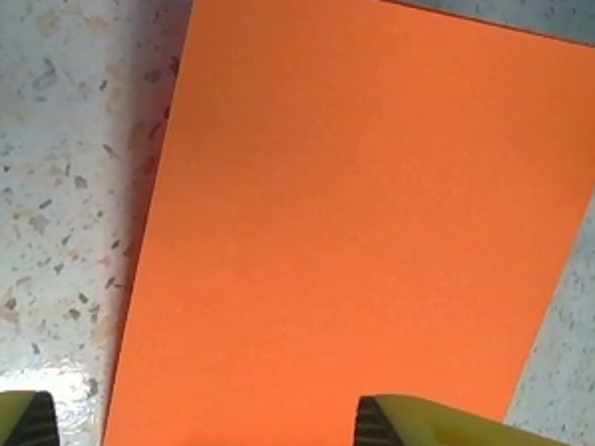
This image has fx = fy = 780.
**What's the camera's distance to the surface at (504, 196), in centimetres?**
16 centimetres

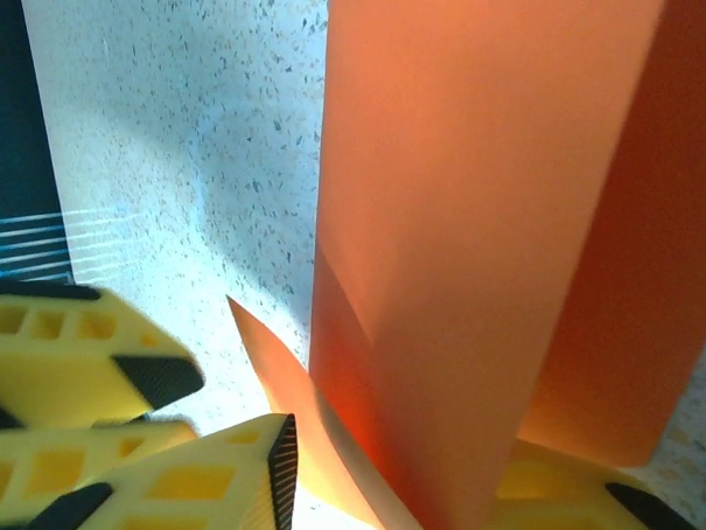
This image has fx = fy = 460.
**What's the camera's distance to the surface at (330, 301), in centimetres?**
13 centimetres

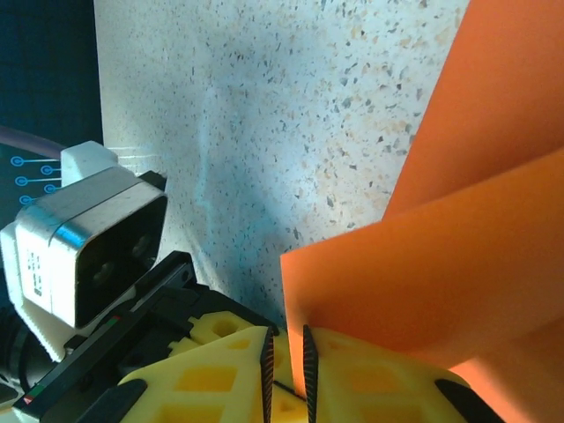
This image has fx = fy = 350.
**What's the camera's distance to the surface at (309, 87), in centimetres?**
13 centimetres

